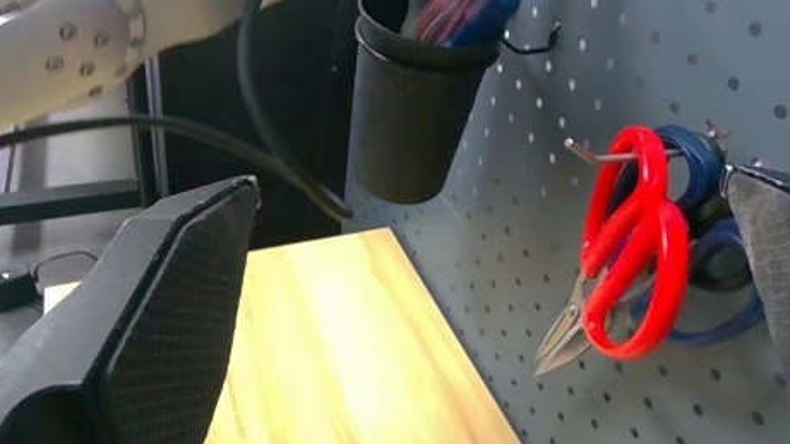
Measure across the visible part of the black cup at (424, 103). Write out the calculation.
Real span ≈ 6.9 cm
Endpoints: (354, 74), (467, 122)
Apparent span = √((467 - 354)² + (122 - 74)²) = 123 px
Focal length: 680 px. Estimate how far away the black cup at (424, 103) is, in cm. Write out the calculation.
Distance from the camera = focal length · real span / apparent span = 680 · 6.9 / 123 = 38.1 cm
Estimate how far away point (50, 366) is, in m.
0.061
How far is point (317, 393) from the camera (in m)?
0.475
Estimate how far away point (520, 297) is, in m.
0.441
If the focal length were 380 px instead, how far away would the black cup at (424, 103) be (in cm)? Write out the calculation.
Distance from the camera = focal length · real span / apparent span = 380 · 6.9 / 123 = 21.3 cm
